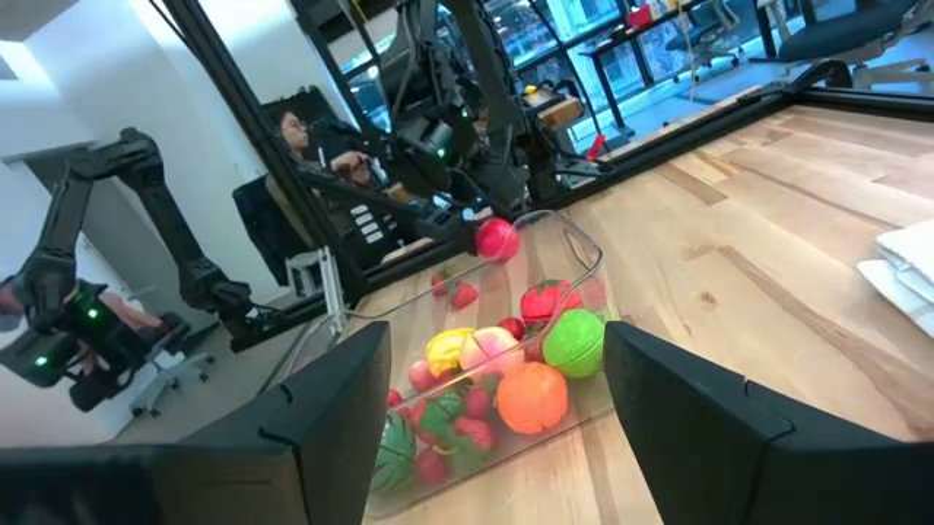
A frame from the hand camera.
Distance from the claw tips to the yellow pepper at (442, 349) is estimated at 27.1 centimeters.
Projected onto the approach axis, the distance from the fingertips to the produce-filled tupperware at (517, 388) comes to 16.3 centimeters.
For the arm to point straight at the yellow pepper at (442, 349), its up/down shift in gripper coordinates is 14.1 centimeters down.
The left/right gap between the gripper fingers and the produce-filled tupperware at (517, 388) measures 2.4 centimeters to the right.
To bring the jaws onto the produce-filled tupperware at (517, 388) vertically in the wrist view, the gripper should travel 13.0 centimeters down.
